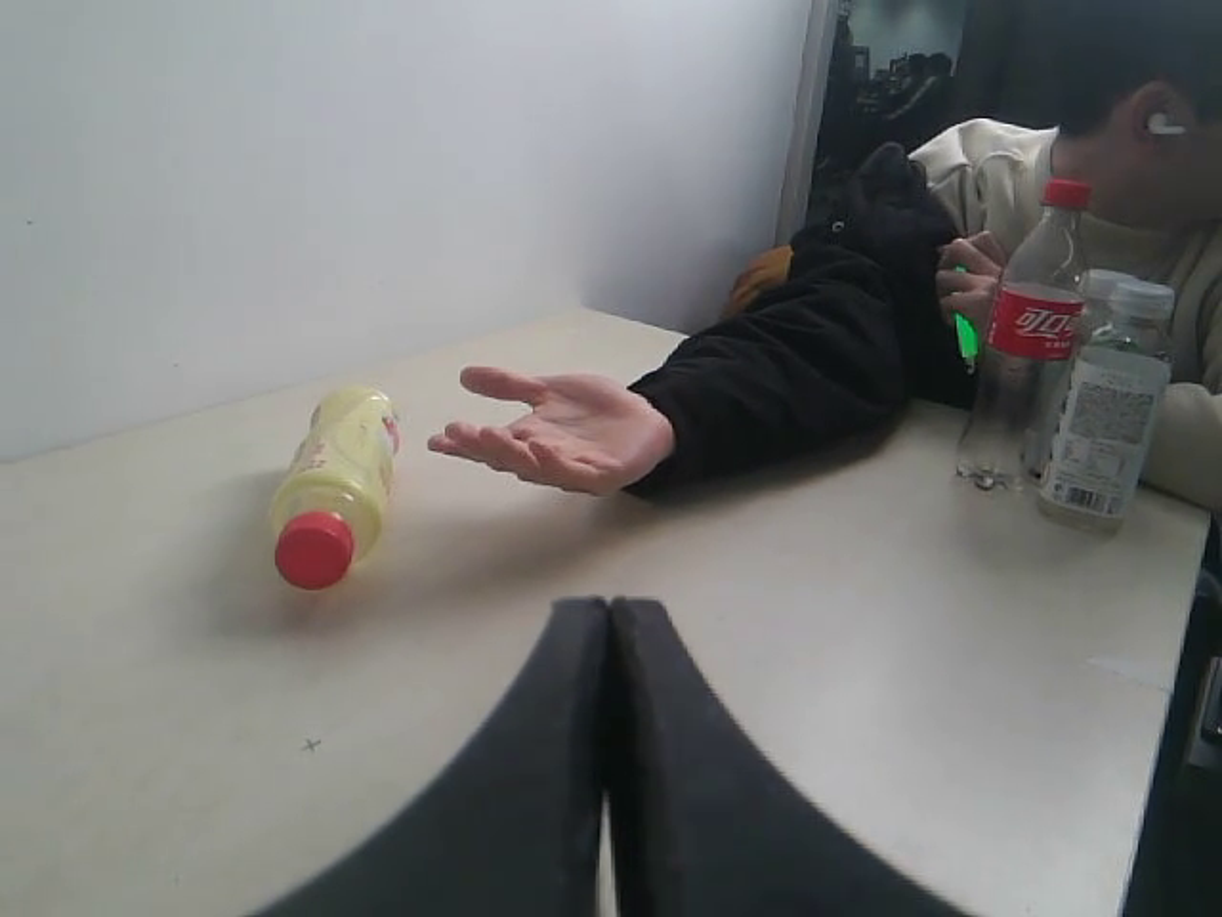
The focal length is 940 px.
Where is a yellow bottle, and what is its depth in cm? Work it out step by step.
Position in the image: (333, 476)
Opposite edges: (284, 476), (388, 502)
Size in the image = sqrt((388 - 284)**2 + (502 - 476)**2) = 107 px
True size ~ 6.2 cm
Distance = focal length * true size / size in the image = 940 * 6.2 / 107 = 54.5 cm
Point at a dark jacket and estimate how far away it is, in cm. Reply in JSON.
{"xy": [839, 325], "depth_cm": 80.0}
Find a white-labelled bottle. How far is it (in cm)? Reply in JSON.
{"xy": [1104, 411], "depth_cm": 67.0}
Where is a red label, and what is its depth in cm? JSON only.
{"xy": [1032, 333], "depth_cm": 67.6}
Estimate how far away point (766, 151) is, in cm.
143.8
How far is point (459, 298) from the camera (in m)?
0.986
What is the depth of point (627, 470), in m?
0.582
